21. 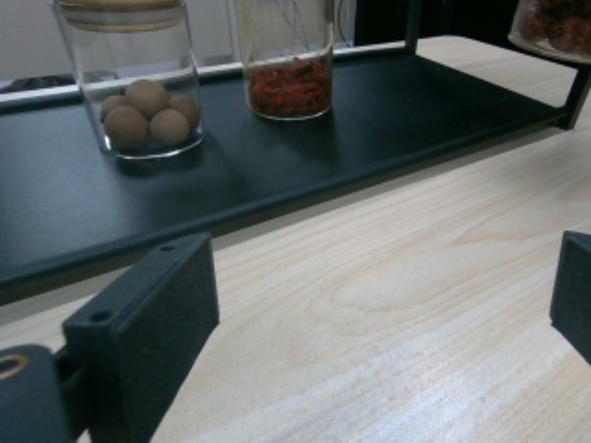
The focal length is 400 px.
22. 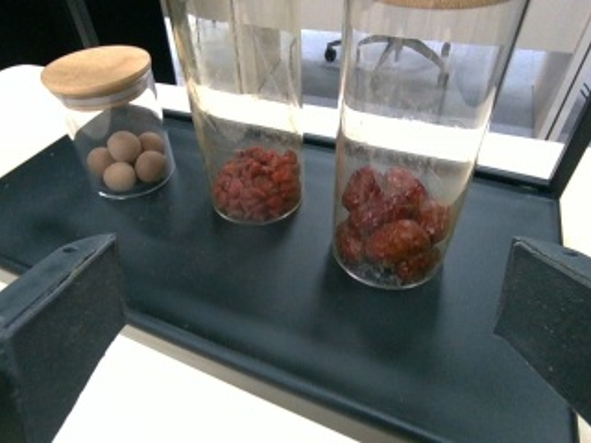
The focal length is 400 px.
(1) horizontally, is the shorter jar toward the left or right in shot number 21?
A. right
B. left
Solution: A.
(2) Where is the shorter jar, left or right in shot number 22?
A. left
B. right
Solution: A.
